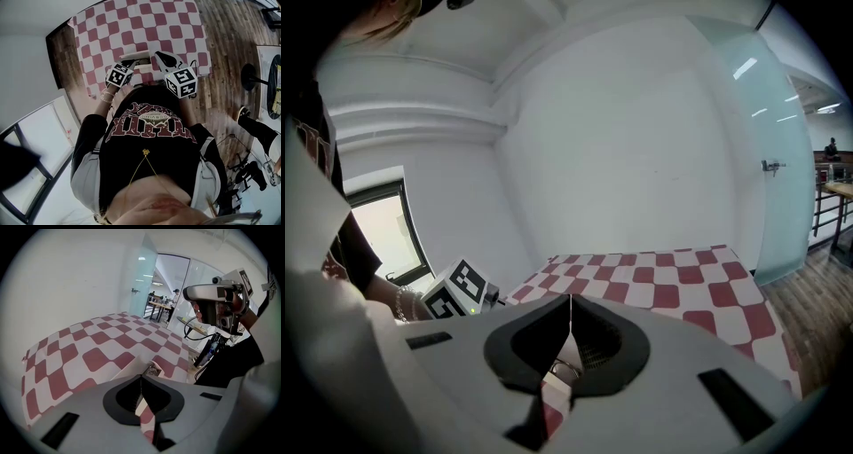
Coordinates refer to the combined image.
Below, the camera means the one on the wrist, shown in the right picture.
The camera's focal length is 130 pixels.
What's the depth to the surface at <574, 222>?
Roughly 124.4 cm.
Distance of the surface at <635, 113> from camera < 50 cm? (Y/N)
N
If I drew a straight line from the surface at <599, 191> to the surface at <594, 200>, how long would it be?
Estimated: 8.9 cm.
